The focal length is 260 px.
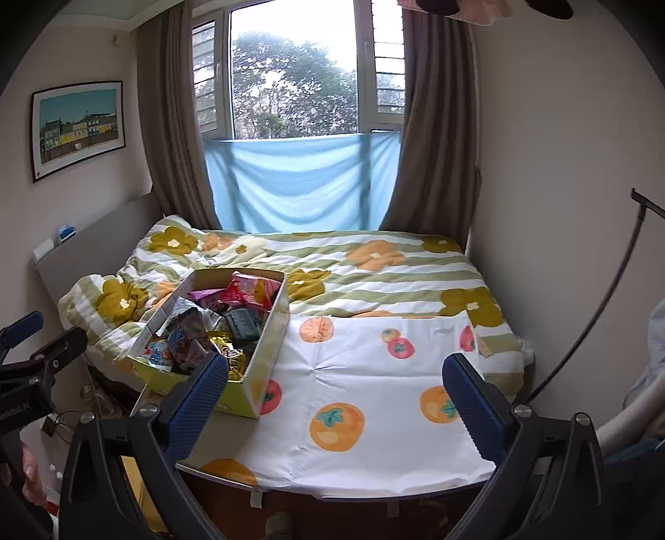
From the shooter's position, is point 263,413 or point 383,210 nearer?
point 263,413

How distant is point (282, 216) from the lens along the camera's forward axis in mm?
1638

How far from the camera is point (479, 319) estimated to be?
0.770 m

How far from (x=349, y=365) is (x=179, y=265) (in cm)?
104.3

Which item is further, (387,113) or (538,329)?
(387,113)

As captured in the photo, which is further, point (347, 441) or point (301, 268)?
point (301, 268)

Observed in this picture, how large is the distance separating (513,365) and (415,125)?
3.933ft

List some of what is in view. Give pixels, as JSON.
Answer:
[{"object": "black cable", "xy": [605, 300]}]

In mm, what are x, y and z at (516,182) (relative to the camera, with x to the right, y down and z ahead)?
(774, -422, 799)

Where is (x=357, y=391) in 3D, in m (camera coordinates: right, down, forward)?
(0.045, 0.195, 0.422)

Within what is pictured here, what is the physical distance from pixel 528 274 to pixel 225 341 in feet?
3.392

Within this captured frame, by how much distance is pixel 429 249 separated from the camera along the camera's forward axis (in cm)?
122.6

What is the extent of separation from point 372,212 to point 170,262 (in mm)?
1237

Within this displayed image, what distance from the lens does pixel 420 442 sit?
32.7cm

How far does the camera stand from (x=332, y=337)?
0.535 meters

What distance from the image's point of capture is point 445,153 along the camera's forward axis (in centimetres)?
116.2

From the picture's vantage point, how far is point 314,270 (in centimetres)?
110.7

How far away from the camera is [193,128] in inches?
44.32
